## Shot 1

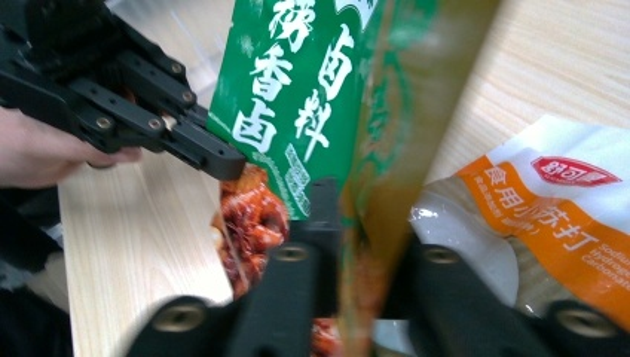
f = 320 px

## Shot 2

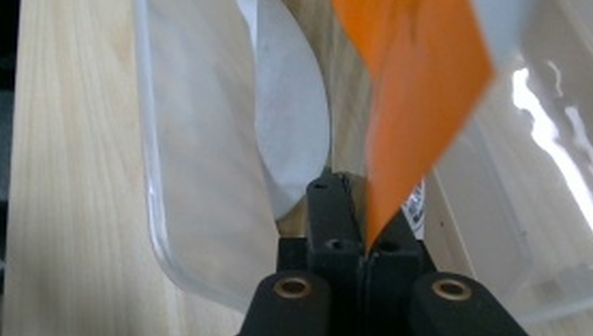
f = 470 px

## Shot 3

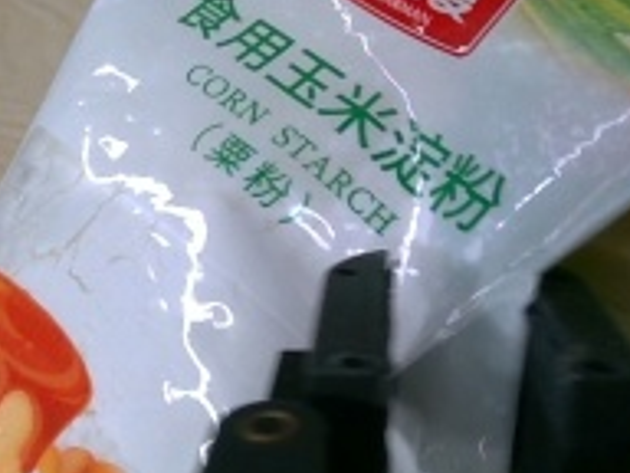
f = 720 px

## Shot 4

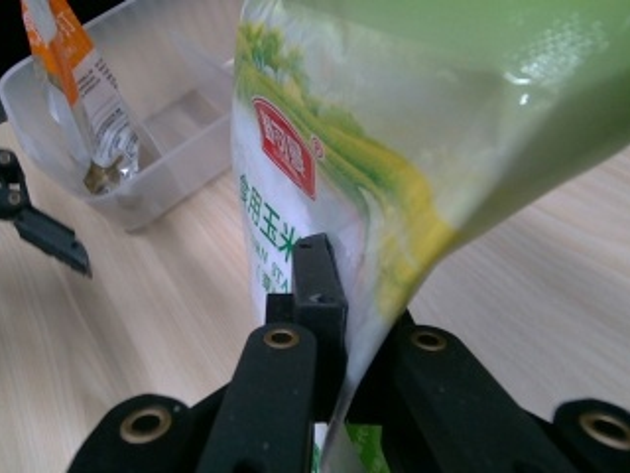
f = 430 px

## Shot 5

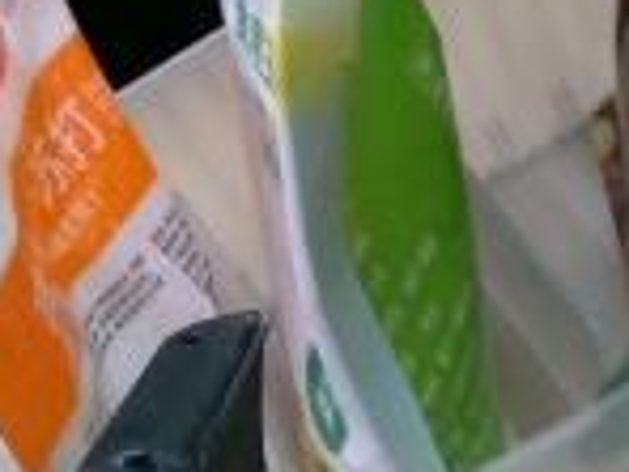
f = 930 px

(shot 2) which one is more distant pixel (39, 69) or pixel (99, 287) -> pixel (39, 69)
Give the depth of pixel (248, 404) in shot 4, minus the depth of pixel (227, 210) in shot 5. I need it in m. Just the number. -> -0.248
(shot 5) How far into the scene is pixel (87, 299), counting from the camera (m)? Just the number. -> 0.218
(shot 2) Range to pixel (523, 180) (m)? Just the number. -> 0.166
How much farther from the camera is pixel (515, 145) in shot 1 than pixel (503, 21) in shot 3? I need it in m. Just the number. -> 0.118
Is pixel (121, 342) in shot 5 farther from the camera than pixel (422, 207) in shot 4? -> Yep.
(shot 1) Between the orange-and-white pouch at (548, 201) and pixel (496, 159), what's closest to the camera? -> orange-and-white pouch at (548, 201)
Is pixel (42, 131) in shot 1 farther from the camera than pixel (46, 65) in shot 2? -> Nope.
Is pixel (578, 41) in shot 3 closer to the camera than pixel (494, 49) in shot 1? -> Yep.
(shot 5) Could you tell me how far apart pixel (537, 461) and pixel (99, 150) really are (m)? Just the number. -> 0.125
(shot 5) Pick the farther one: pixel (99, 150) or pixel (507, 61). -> pixel (507, 61)
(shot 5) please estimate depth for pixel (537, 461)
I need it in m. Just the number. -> 0.198
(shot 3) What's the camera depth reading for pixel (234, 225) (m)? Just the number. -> 0.113
